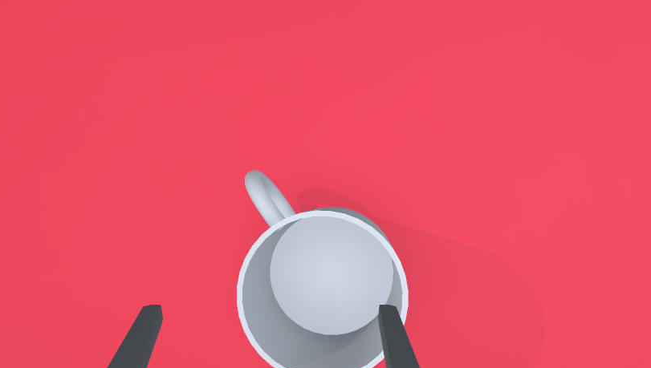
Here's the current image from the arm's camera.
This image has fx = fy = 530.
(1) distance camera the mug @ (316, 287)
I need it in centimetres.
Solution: 36.0 cm
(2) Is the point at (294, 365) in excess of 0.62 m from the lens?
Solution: no
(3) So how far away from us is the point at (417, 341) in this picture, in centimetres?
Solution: 35.8 cm
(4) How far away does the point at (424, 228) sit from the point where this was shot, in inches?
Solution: 14.2 in
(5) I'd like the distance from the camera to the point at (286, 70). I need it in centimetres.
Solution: 36.9 cm
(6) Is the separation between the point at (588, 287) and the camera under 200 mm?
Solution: no
